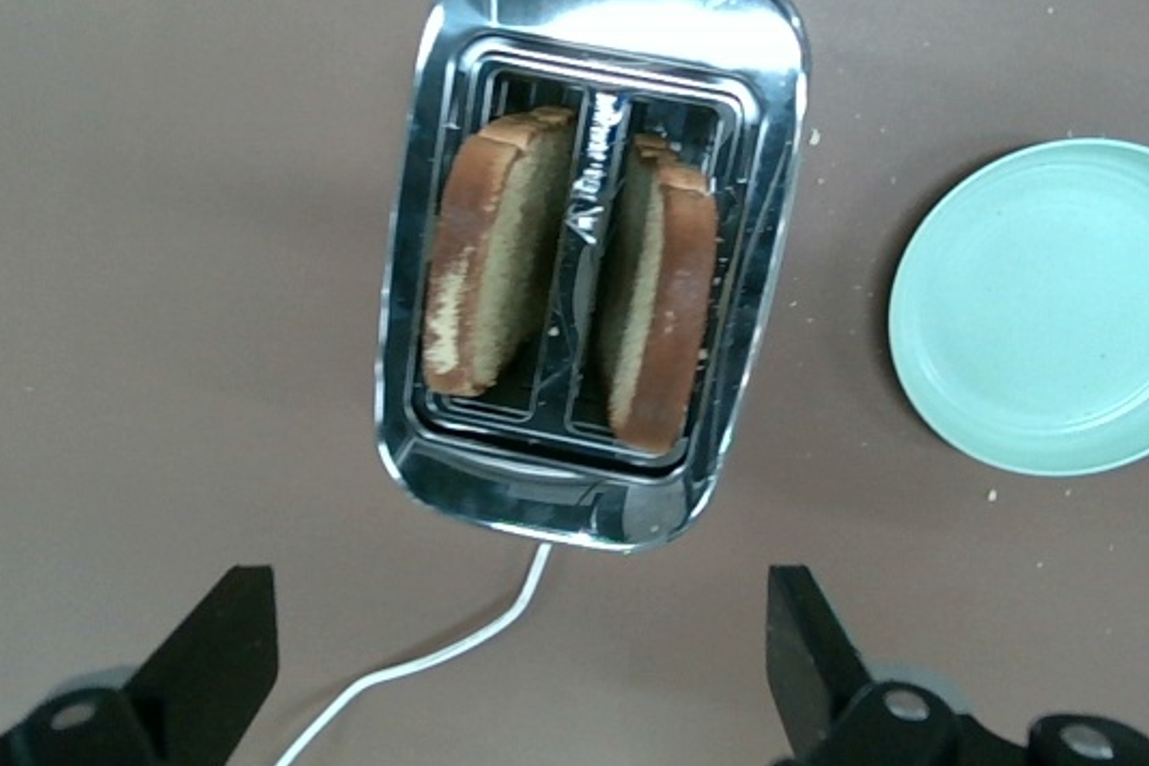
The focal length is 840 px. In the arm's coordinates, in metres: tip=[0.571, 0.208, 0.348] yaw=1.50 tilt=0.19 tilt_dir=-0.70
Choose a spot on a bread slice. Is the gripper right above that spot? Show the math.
Bread slice: at (511, 173)
Spot straight below the gripper: (599, 319)
Gap right in the picture ≈ -0.028 m
Gap up in the picture ≈ 0.063 m
Picture right, in the arm's axes = (cos(yaw), sin(yaw)) = (cos(1.50), sin(1.50)) = (0.071, 0.997)
Picture up, in the arm's axes = (-sin(yaw), cos(yaw)) = (-0.997, 0.071)
Move = gap right · picture right + gap up · picture up = -0.028 · (0.071, 0.997) + 0.063 · (-0.997, 0.071) = (-0.065, -0.023) m
New position = tip + move = (0.571, 0.208) + (-0.065, -0.023) = (0.506, 0.185) m
Length of the move = √((-0.065)² + (-0.023)²) = 0.069 m
Lined up (within 0.02 m)? 0.069 ≥ 0.02, so no
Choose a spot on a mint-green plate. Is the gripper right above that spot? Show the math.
Mint-green plate: at (1074, 291)
Spot straight below the gripper: (599, 319)
Gap right in the picture ≈ 0.263 m
Gap up in the picture ≈ -0.033 m (measured in the arm's xy plane; from this camera angle, the point appears above the landing spot)
Picture right, in the arm's axes = (cos(yaw), sin(yaw)) = (cos(1.50), sin(1.50)) = (0.071, 0.997)
Picture up, in the arm's axes = (-sin(yaw), cos(yaw)) = (-0.997, 0.071)
Move = gap right · picture right + gap up · picture up = 0.263 · (0.071, 0.997) + (-0.033) · (-0.997, 0.071) = (0.052, 0.260) m
New position = tip + move = (0.571, 0.208) + (0.052, 0.260) = (0.623, 0.468) m
Length of the move = √(0.052² + 0.260²) = 0.265 m
Lined up (within 0.02 m)? 0.265 ≥ 0.02, so no
